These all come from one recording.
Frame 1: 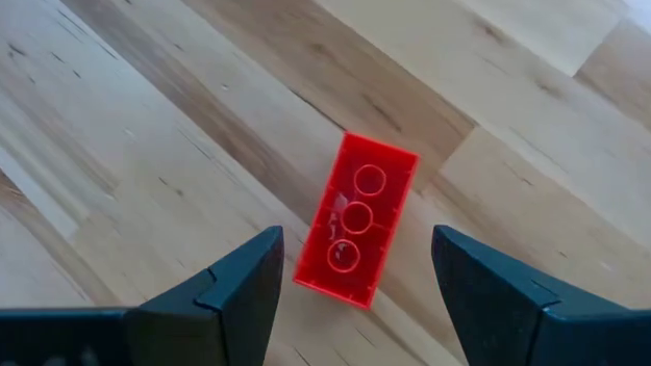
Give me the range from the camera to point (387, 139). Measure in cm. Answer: In camera coordinates, point (387, 139) has a depth of 15.7 centimetres.
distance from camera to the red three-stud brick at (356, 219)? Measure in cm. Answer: The distance between the lens and the red three-stud brick at (356, 219) is 13.4 centimetres.
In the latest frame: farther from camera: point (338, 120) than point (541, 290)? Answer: yes
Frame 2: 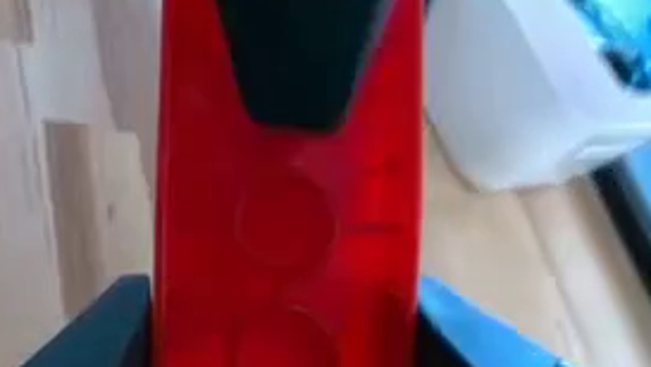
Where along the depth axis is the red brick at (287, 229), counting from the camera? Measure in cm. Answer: The camera sees the red brick at (287, 229) at a depth of 8.7 centimetres.
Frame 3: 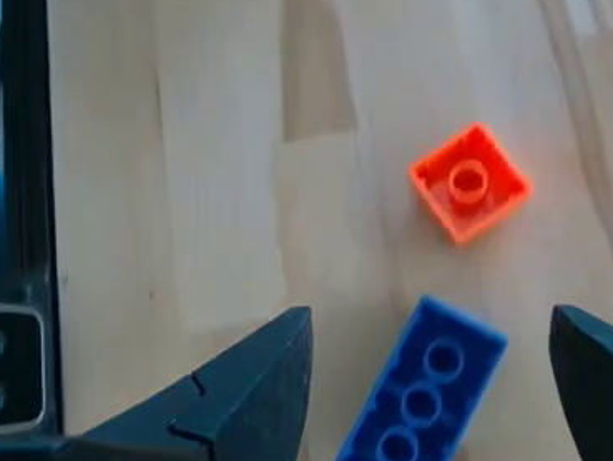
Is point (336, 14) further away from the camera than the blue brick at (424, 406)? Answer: yes
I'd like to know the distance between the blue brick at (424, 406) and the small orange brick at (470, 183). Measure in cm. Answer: Measured in 3D, the distance from the blue brick at (424, 406) to the small orange brick at (470, 183) is 7.8 centimetres.
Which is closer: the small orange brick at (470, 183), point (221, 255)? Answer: In the depth comparison of the small orange brick at (470, 183) and point (221, 255), the closer one is the small orange brick at (470, 183).
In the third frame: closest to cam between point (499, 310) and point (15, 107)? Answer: Of the two, point (499, 310) and point (15, 107), the one nearest the camera is point (499, 310).
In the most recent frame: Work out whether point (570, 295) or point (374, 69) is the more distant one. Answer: Comparing point (570, 295) with point (374, 69), the object at greater depth is point (374, 69).
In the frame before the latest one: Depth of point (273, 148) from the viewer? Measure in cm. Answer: Judging by eye, point (273, 148) is 8.8 centimetres from the camera.
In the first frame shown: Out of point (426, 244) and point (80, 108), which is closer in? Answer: Looking at point (426, 244) and point (80, 108), what sits nearer the lens is point (426, 244).
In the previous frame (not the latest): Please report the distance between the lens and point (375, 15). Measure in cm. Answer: The camera sees point (375, 15) at a depth of 7.5 centimetres.
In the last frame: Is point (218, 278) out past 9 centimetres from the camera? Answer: yes
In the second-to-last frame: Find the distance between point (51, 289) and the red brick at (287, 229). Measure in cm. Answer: Going straight from point (51, 289) to the red brick at (287, 229) covers 20.7 centimetres.
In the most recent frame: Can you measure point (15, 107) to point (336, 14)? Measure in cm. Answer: As the crow flies, point (15, 107) to point (336, 14) is 14.7 centimetres.
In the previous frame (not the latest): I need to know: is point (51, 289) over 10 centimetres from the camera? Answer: yes
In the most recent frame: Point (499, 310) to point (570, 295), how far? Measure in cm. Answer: The distance of point (499, 310) from point (570, 295) is about 2.6 centimetres.
